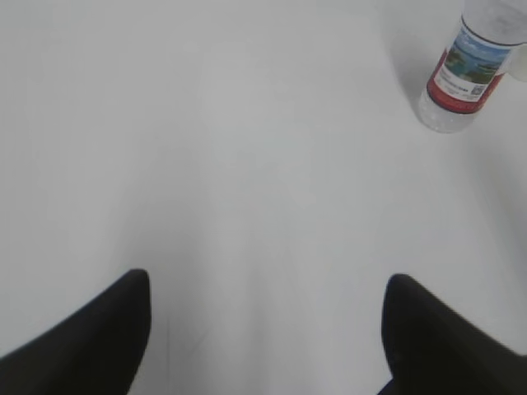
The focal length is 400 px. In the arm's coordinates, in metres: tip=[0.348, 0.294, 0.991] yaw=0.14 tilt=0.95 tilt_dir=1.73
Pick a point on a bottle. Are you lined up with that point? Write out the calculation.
Bottle: pixel (467, 74)
Going straight down, the gripper lands at: (273, 387)
Error right in the image ≈ 0.182 m
Error up in the image ≈ 0.256 m
Image right, in the arm's axes = (cos(yaw), sin(yaw)) = (cos(0.14), sin(0.14)) = (0.990, 0.140)
Image up, in the arm's axes = (-sin(yaw), cos(yaw)) = (-0.140, 0.990)
Move = error right × image right + error up × image up = 0.182 × (0.990, 0.140) + 0.256 × (-0.140, 0.990) = (0.144, 0.279) m
Target = tip + move = (0.348, 0.294) + (0.144, 0.279) = (0.492, 0.573) m
Distance to move = √(0.144² + 0.279²) = 0.314 m
Lined up (within 0.02 m)? 0.314 ≥ 0.02, so no
